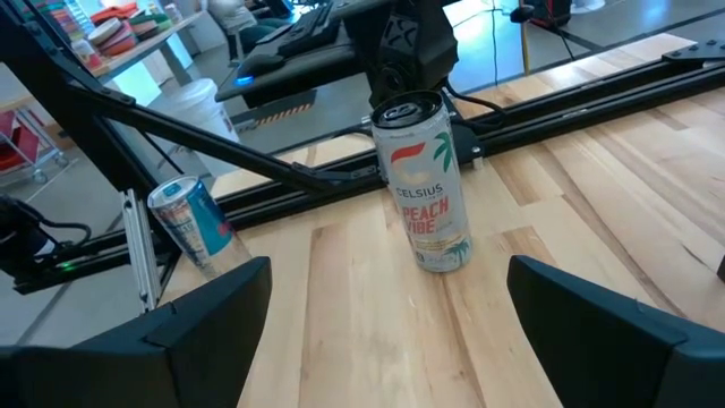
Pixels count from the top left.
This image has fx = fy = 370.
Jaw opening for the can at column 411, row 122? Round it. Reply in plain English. The can at column 411, row 122: about 0.05 m.
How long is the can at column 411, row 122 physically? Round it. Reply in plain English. It's about 0.16 m long.
